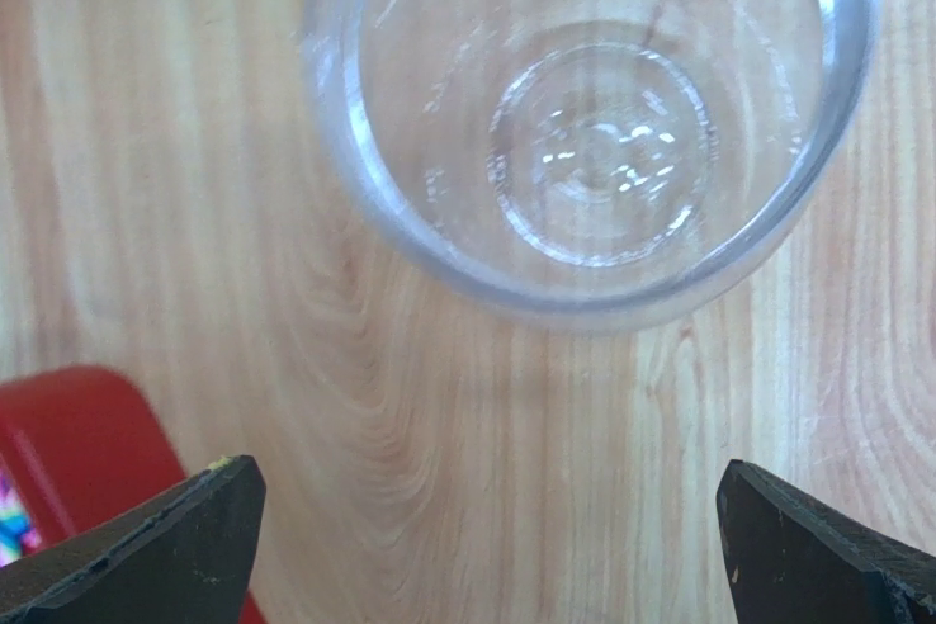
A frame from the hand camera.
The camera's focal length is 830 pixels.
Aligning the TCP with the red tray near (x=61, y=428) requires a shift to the left.
